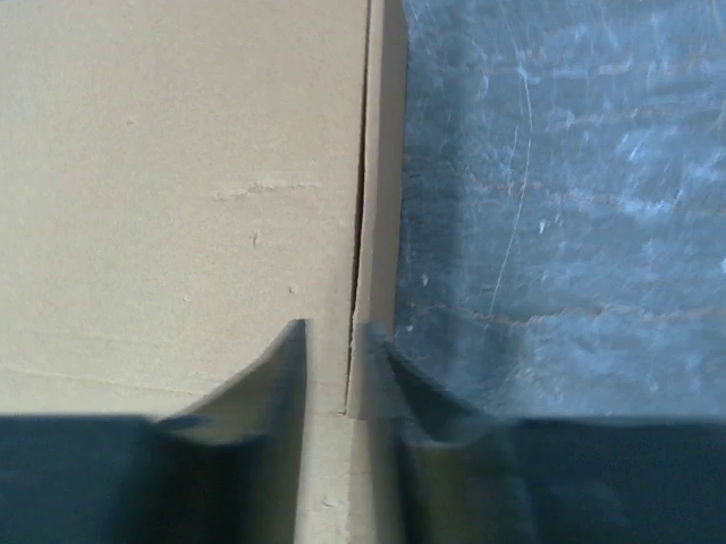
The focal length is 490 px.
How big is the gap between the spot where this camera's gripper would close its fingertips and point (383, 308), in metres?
0.059

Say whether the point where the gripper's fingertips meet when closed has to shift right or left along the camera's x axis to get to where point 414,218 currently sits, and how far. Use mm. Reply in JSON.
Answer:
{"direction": "right", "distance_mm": 34}

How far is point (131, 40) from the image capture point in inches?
8.36

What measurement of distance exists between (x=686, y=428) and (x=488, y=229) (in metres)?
0.201

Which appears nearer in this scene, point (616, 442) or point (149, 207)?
point (616, 442)

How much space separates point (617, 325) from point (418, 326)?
3.36 inches

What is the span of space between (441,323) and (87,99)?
19.2 cm

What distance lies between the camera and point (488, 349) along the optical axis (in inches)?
8.91

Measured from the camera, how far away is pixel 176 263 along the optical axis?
0.198m

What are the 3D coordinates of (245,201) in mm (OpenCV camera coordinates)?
(-47, -28, 192)

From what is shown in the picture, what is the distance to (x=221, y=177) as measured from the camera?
0.196 meters

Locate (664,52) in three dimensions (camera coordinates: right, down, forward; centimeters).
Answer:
(13.0, -9.5, 21.7)

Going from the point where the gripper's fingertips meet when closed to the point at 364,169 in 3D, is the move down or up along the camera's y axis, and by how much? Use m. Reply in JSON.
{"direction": "up", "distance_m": 0.056}

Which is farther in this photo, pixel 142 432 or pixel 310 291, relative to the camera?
pixel 310 291

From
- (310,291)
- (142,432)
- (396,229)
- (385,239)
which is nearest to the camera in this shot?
(142,432)

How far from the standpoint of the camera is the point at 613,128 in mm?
220

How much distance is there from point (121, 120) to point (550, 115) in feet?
0.631

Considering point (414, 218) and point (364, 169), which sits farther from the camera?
point (414, 218)

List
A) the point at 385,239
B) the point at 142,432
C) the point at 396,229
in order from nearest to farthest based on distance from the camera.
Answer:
the point at 142,432 → the point at 385,239 → the point at 396,229

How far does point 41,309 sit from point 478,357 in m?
0.200

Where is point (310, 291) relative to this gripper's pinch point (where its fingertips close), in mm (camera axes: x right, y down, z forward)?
(-11, -10, 34)

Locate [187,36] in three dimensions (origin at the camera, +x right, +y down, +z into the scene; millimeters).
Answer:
(-75, -100, 205)

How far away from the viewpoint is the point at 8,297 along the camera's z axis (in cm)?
21.9

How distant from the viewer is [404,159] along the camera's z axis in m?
0.242

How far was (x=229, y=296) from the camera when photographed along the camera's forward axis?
191 mm

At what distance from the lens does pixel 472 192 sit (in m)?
0.233

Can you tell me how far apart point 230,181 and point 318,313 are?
0.064m
